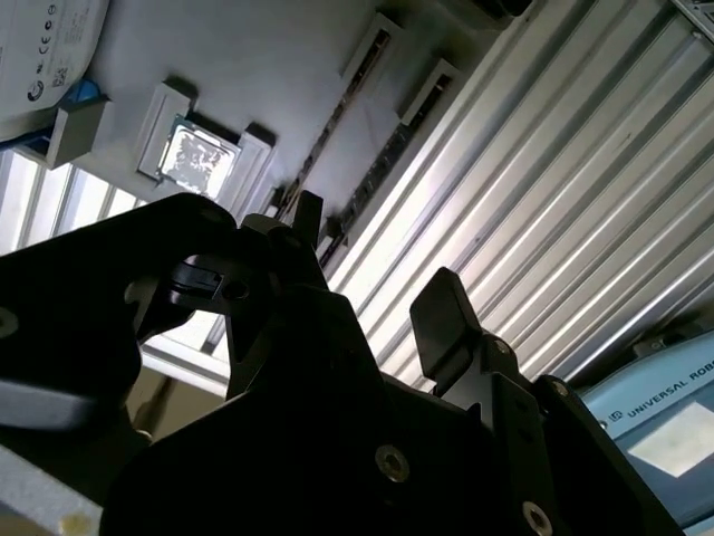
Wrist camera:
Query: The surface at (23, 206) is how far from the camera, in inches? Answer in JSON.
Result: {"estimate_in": 10.7}
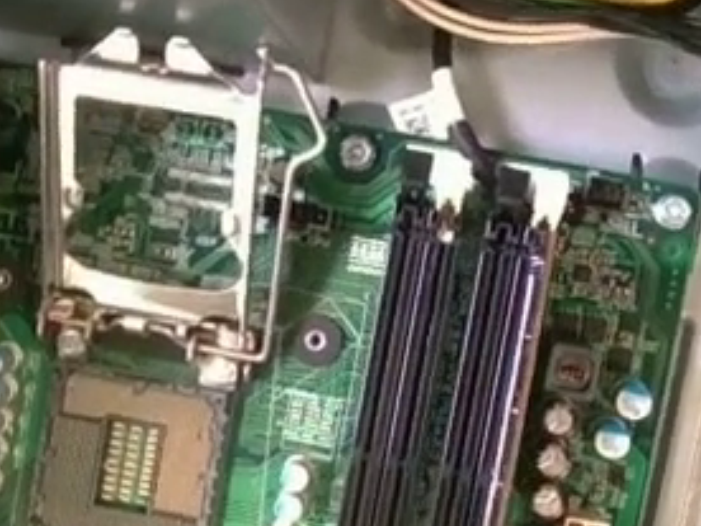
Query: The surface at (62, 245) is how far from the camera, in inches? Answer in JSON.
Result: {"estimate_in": 9.0}
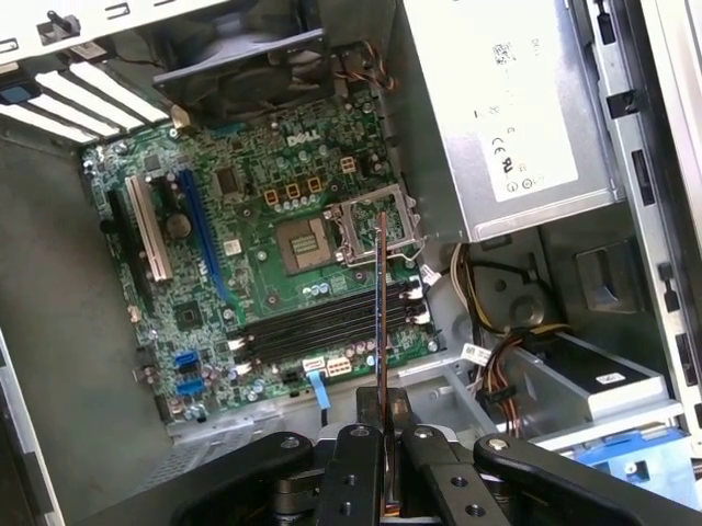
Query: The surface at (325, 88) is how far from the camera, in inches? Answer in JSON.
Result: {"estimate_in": 11.4}
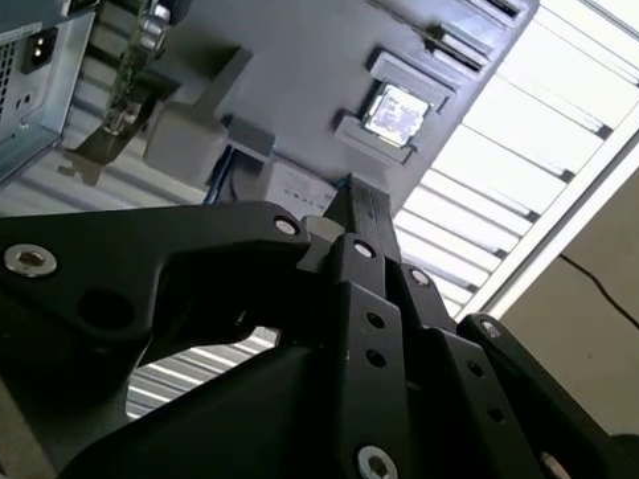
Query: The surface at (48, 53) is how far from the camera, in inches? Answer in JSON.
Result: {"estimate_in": 12.5}
